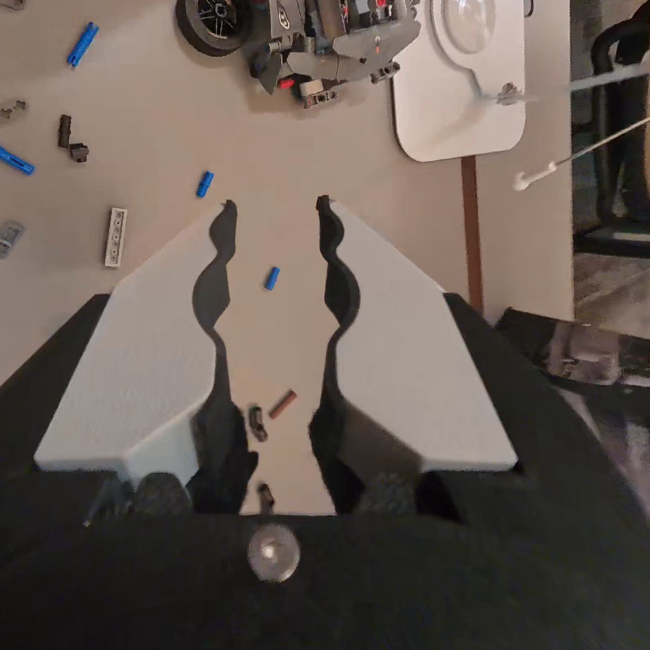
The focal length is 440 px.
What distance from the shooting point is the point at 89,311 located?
8.5 cm

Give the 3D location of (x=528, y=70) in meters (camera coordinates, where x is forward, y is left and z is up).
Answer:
(0.405, -0.192, 0.244)

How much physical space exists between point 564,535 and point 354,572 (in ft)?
0.092

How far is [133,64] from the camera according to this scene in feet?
0.686

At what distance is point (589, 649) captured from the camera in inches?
2.05

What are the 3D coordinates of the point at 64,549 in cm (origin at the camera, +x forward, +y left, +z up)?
(5.2, 2.9, -2.4)

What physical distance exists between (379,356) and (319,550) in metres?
0.035

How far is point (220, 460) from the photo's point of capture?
29.9cm

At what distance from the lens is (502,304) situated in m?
0.460

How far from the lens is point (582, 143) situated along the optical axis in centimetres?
136.8

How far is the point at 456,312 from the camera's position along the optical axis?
0.093 meters

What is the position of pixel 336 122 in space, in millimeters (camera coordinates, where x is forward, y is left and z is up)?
(295, -8, 145)

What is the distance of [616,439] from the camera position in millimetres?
365

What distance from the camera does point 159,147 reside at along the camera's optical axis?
23.0cm

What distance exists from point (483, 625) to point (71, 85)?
25.4 cm
